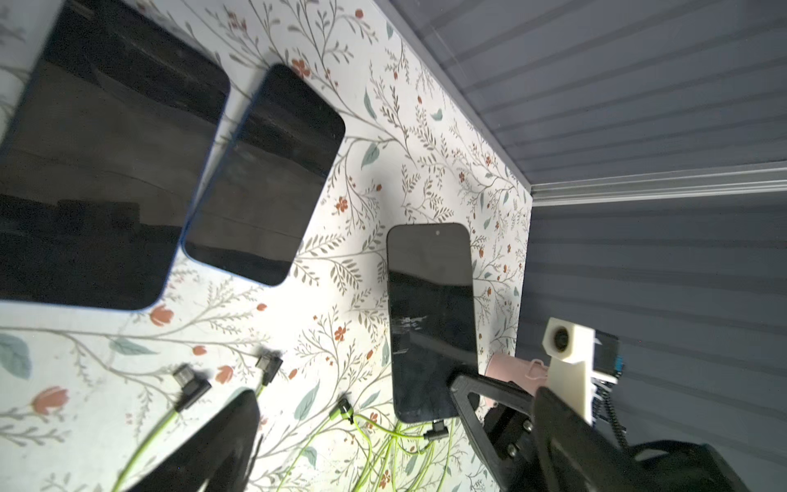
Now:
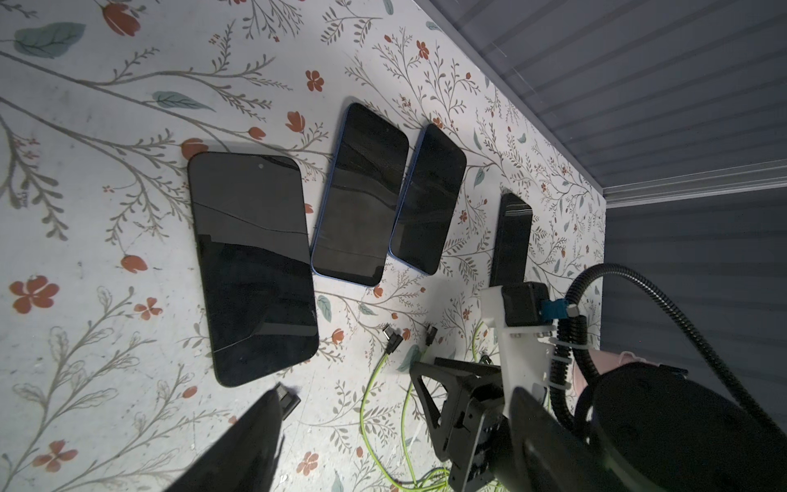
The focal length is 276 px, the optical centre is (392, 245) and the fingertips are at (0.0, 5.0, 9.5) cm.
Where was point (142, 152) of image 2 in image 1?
out of view
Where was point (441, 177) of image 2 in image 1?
[293, 143]
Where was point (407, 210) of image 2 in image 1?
[225, 188]
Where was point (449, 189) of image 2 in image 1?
[308, 162]
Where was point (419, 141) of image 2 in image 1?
[257, 84]
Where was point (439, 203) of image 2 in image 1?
[287, 179]
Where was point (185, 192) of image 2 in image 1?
out of view
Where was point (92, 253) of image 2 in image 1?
out of view
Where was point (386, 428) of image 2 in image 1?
out of view
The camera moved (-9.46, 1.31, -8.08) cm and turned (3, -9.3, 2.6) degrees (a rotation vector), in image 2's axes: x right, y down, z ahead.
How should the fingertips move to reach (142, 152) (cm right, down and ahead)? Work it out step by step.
Match in image 1: out of view, so can't triangulate
Depth ~ 16.4 cm
Right of the camera ~ -14.9 cm
Down from the camera ~ -5.2 cm
Offset = (right, down, depth) - fingertips = (-14.9, -5.2, 16.4) - (0.0, 5.0, 9.5) = (-14.9, -10.2, 6.9) cm
Between the fingers? no
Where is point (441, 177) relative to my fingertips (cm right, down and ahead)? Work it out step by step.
Match in image 1: (293, 143)
Lens distortion: small
Without the rotation = (293, 143) rotated by (-3, 9.3, -2.6) degrees = (339, 166)
Parallax in x = 339 - 441 = -102 px
Pixels from centre = 339 - 392 = -53 px
Depth = (focal length * move right - pixels from centre * move ahead) / parallax = (276 * (-9.46) - (-53) * (-8.08)) / (-102) = (-2610.96 - 428.24) / (-102) = -3039.2 / (-102) = 29.8 cm
Right of the camera ~ 5.2 cm
Down from the camera ~ -6.9 cm
Offset = (right, down, depth) - fingertips = (5.2, -6.9, 29.8) - (0.0, 5.0, 9.5) = (5.2, -11.9, 20.3) cm
Between the fingers? no
